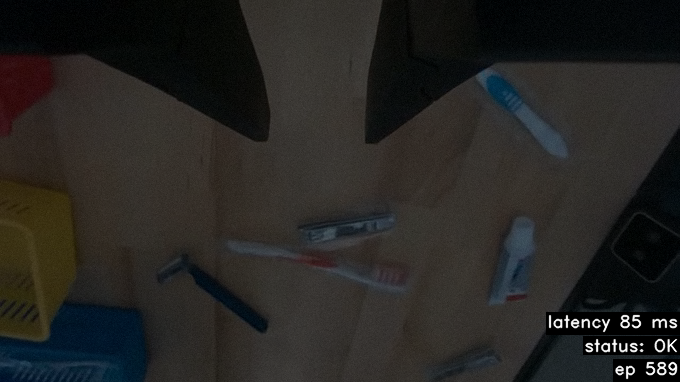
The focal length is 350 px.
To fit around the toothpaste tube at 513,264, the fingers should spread 1.0 inches.
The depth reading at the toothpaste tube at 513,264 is 11.4 inches.
